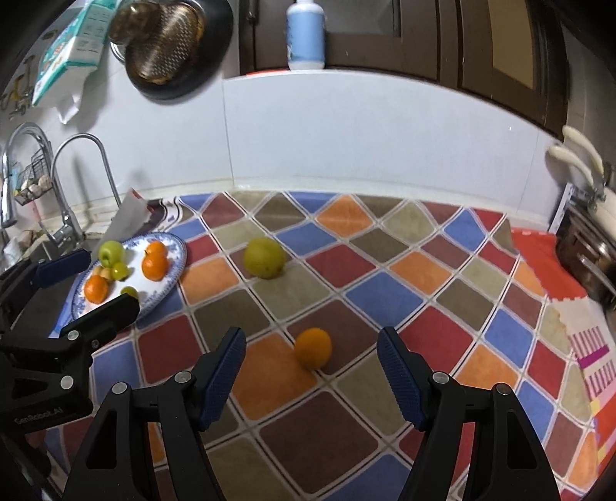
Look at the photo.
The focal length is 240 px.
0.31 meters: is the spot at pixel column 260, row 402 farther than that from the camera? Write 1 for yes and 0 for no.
0

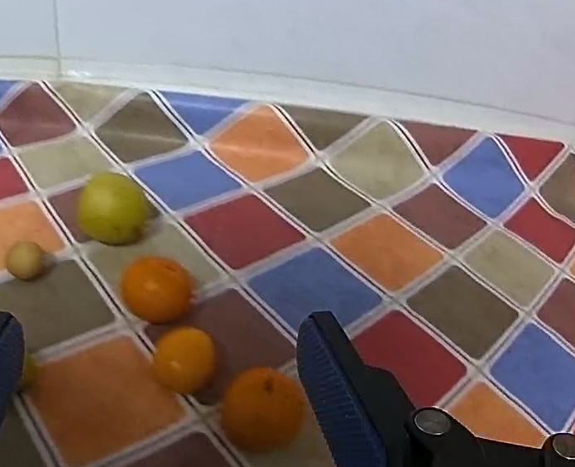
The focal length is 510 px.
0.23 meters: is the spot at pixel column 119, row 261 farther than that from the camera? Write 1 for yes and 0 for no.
1

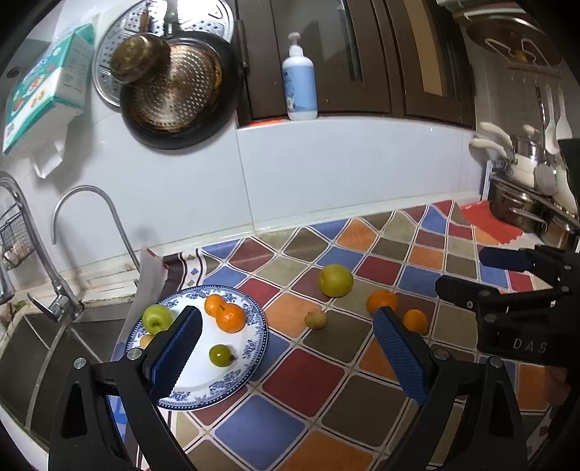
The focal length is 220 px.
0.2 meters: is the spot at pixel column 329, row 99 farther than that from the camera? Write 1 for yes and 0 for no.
1

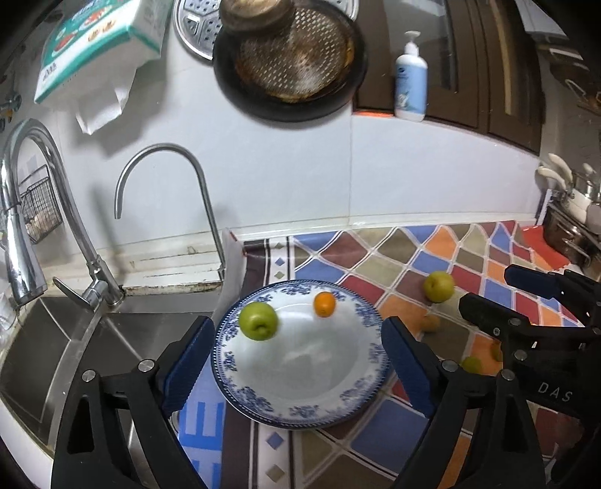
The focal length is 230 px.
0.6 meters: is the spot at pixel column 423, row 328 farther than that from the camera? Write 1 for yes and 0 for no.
0

